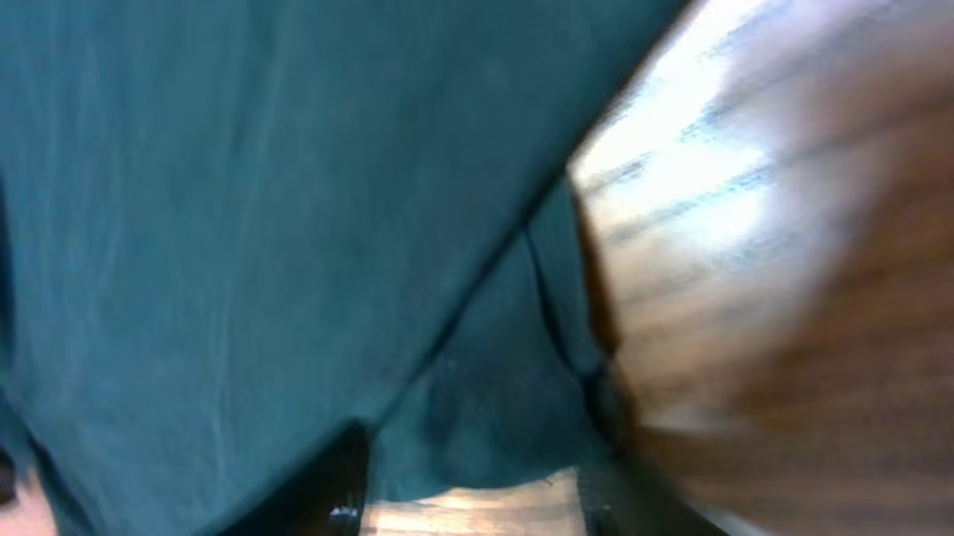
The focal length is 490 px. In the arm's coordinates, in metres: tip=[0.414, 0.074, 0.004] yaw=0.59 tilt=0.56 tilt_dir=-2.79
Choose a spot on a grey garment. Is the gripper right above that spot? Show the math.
Grey garment: at (292, 240)
Spot straight below the gripper: (497, 416)
Gap right in the picture ≈ -0.066 m
Gap up in the picture ≈ 0.029 m
Picture right, in the arm's axes = (cos(yaw), sin(yaw)) = (cos(0.59), sin(0.59)) = (0.831, 0.556)
Picture up, in the arm's axes = (-sin(yaw), cos(yaw)) = (-0.556, 0.831)
Move = gap right × picture right + gap up × picture up = -0.066 × (0.831, 0.556) + 0.029 × (-0.556, 0.831) = (-0.071, -0.013) m
Target = tip + move = (0.414, 0.074) + (-0.071, -0.013) = (0.343, 0.061) m
Distance to move = √((-0.071)² + (-0.013)²) = 0.072 m
Lined up (within 0.02 m)? 0.072 ≥ 0.02, so no
